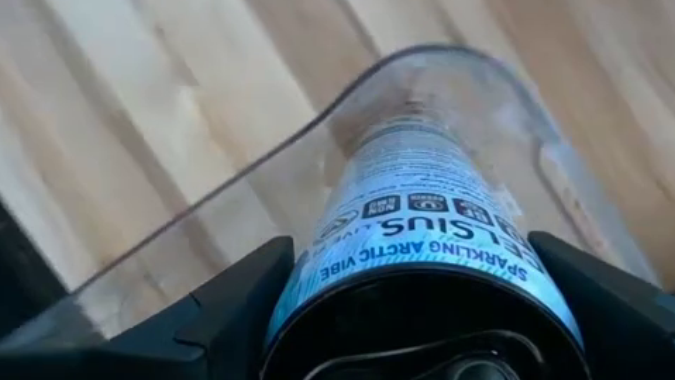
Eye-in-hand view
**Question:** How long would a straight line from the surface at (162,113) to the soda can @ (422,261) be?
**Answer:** About 0.218 m.

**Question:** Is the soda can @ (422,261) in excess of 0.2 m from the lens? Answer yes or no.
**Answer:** No.

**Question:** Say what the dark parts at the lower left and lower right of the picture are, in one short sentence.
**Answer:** They are the fingers of a gripper.

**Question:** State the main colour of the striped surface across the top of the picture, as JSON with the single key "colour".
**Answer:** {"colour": "light brown"}

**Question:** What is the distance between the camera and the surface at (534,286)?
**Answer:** About 0.068 m.

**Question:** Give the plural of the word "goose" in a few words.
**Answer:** The plural is "geese".

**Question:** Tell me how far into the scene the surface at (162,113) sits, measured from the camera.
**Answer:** About 0.251 m.

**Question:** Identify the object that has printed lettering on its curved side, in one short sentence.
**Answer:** It is a Celsius drink can.

